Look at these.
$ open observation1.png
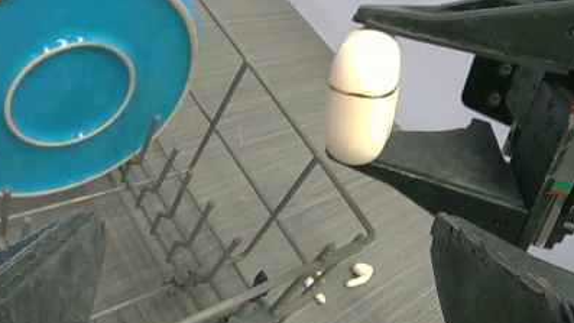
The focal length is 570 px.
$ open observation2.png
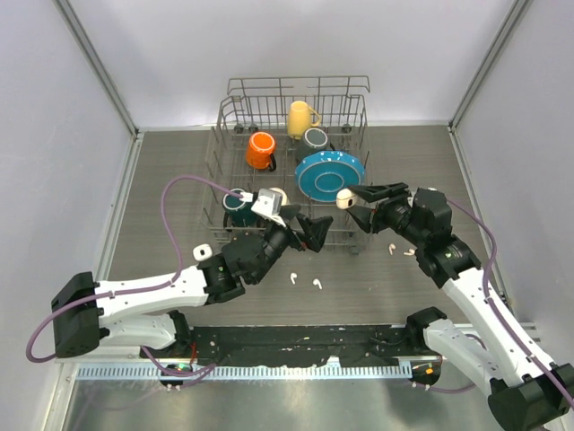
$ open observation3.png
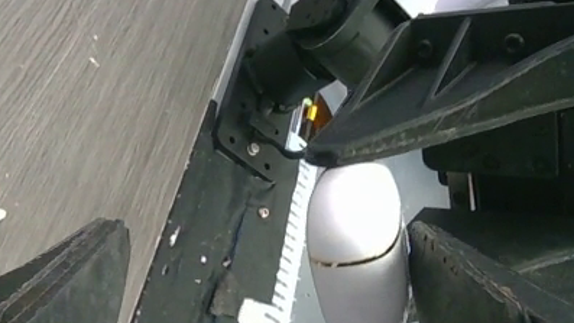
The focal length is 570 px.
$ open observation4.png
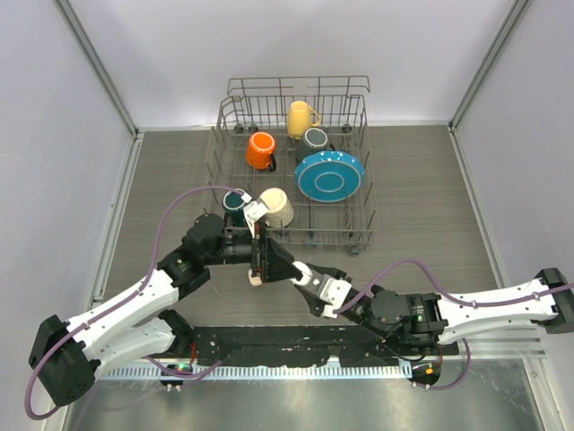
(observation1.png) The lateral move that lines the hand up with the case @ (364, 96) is 3.1 centimetres to the right.
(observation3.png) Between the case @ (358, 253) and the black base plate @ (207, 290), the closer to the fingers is the case.
